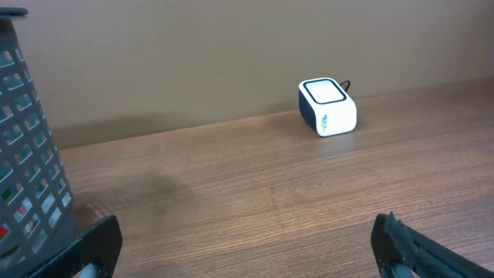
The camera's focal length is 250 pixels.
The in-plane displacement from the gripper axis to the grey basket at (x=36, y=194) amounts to 21.9 cm left and 9.2 cm down.
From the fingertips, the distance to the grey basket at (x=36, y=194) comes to 27.3 cm.
